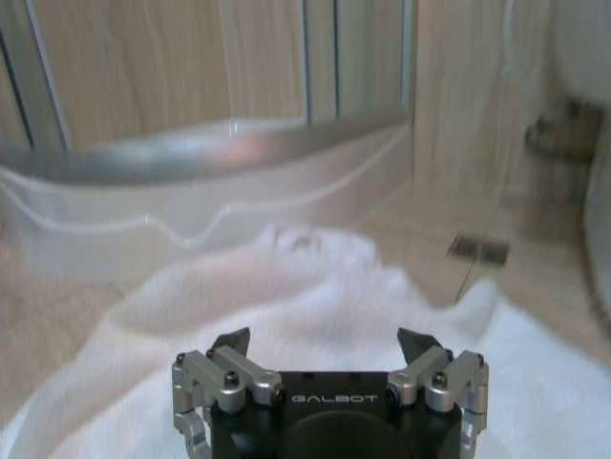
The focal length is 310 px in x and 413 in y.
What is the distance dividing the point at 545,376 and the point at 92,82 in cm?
128.4

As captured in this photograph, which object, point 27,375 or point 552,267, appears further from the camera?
point 552,267

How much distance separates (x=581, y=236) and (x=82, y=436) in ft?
2.62

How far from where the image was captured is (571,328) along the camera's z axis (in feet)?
1.30

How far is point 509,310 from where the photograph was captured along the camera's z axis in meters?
0.38

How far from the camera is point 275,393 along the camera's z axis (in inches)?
4.82

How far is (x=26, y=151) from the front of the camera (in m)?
0.66

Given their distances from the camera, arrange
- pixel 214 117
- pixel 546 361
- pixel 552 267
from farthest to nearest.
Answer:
pixel 214 117
pixel 552 267
pixel 546 361

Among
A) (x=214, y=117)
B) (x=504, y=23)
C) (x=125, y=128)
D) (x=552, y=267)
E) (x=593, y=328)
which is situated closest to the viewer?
(x=593, y=328)

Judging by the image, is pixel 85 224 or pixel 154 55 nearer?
pixel 85 224

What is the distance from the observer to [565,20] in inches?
22.11

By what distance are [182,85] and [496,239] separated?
3.922 ft

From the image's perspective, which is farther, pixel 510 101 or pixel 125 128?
pixel 125 128

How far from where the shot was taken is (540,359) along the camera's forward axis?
0.32m

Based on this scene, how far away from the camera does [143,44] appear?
44.32 inches

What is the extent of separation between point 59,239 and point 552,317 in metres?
0.86

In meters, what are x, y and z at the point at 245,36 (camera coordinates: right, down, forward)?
(-0.258, -0.589, 1.239)

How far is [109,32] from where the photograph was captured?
103.6 cm

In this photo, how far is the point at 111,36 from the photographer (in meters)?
1.04

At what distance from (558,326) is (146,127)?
4.226 feet

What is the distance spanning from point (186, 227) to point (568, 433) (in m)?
0.56

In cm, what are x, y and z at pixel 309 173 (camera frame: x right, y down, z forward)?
(-0.1, -9.2, 64.1)

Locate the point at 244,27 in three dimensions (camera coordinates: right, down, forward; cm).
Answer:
(-26.0, -61.4, 123.1)
